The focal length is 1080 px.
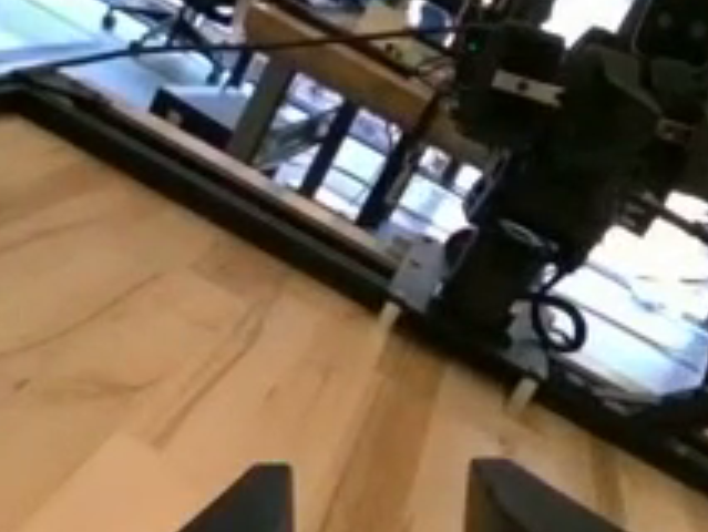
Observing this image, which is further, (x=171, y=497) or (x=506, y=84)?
(x=506, y=84)

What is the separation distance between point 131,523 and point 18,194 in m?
0.294

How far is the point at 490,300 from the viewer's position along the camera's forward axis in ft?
2.508

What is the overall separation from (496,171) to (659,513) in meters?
0.247

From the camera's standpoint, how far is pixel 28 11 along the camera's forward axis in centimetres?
385.4

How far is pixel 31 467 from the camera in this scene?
40.2 centimetres

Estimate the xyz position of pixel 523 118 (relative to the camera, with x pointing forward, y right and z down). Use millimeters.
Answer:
(605, 92, -81)

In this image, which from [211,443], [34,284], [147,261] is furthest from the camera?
[147,261]

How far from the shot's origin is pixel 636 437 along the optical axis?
2.506 ft

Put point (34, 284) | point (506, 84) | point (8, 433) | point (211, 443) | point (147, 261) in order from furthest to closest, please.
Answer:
point (147, 261) > point (506, 84) > point (34, 284) > point (211, 443) > point (8, 433)

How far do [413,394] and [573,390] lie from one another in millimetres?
156

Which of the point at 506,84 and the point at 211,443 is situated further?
the point at 506,84

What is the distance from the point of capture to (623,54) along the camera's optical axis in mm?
596

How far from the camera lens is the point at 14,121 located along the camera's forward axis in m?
0.749

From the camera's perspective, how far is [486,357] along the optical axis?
2.487 ft

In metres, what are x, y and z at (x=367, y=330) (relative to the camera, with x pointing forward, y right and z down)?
(0.726, 0.008, 0.044)

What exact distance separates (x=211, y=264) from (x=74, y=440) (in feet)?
0.881

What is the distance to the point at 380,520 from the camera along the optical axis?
501 millimetres

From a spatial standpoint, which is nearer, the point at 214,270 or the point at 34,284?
the point at 34,284

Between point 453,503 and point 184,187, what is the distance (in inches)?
13.10

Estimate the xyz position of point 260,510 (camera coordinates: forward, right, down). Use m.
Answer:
(0.091, -0.008, 0.021)

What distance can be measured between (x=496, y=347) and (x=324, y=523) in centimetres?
31.0

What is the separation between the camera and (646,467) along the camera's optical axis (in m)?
0.751
